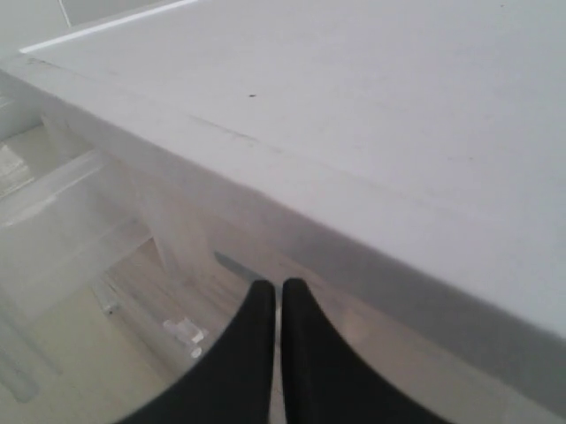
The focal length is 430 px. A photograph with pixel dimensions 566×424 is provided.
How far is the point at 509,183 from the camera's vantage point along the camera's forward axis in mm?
101

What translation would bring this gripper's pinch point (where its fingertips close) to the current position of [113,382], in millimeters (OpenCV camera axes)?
(-128, 111, 216)

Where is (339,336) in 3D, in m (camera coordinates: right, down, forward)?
(0.011, 0.028, 0.087)

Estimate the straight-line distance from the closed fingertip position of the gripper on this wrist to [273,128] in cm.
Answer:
5.5

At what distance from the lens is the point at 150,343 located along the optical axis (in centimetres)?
35.2

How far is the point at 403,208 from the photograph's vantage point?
0.091 m

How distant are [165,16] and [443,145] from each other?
0.811ft

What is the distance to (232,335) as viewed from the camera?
3.39 inches

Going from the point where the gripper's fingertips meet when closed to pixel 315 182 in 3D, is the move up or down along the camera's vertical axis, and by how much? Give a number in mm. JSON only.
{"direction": "up", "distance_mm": 35}

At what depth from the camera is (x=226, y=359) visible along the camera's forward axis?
0.254ft

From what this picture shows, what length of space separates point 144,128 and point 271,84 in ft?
0.179

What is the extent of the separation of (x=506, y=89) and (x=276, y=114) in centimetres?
7.5

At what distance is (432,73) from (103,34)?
213 mm

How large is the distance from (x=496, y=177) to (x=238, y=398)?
0.255ft

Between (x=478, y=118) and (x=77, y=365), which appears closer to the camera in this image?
(x=478, y=118)

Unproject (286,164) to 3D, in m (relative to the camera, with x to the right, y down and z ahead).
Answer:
(0.001, -0.008, 0.111)

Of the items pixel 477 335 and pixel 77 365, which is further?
pixel 77 365

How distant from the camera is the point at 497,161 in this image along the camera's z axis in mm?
110

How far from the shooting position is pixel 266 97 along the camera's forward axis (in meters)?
0.159

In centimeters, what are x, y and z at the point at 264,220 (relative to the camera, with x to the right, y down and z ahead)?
(-0.4, 0.6, 10.7)

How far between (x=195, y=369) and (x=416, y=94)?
11.6 centimetres

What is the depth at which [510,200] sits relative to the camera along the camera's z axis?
95mm

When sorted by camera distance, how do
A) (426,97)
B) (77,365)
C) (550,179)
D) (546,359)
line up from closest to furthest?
1. (546,359)
2. (550,179)
3. (426,97)
4. (77,365)

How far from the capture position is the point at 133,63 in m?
0.218

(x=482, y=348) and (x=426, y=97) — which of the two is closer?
(x=482, y=348)

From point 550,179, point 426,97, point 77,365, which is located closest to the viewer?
point 550,179

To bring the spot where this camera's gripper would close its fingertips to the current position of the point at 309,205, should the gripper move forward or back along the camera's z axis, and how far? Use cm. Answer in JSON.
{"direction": "back", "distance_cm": 2.5}
